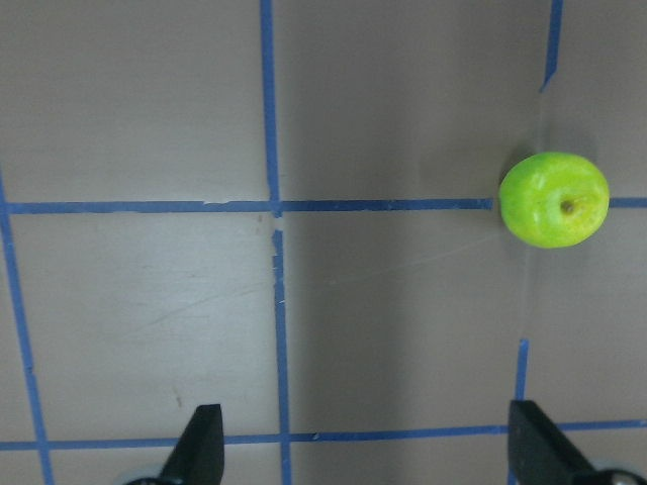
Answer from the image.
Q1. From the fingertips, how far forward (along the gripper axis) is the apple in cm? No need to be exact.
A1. 22 centimeters

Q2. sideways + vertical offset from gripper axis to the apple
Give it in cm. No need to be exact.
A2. right: 16 centimeters and up: 7 centimeters

